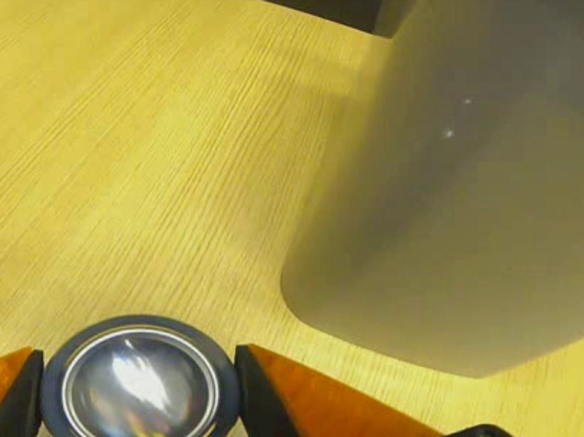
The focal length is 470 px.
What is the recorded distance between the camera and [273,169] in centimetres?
32.4

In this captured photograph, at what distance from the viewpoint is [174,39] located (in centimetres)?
38.6

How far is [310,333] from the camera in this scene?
0.857ft

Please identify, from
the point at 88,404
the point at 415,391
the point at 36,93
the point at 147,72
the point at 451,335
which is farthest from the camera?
the point at 147,72

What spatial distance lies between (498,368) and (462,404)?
3.3 centimetres

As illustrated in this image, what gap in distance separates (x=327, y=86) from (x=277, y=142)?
0.099 meters

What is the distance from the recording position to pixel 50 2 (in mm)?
377

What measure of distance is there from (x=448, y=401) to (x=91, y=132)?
12.71 inches

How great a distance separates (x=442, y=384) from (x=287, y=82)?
0.976 feet

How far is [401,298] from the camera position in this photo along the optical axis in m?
0.214

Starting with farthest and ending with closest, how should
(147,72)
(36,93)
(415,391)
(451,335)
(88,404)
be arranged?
(147,72) > (36,93) > (415,391) > (451,335) > (88,404)

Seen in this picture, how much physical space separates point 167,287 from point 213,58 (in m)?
0.245

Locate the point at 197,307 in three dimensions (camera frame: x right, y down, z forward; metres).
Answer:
(-0.050, 0.057, 0.249)

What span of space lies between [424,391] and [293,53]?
345 mm

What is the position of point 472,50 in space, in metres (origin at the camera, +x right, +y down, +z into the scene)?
(0.056, -0.050, 0.118)

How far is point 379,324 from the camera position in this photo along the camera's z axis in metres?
0.239

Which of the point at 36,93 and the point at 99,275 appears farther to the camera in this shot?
the point at 36,93

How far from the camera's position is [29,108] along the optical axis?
293mm

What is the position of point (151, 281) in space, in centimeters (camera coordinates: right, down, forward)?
(-7.8, 4.2, 25.0)

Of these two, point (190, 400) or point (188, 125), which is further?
point (188, 125)

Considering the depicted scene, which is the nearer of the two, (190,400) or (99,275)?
(190,400)

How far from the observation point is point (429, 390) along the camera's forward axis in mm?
262

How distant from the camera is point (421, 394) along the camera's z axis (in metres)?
0.259
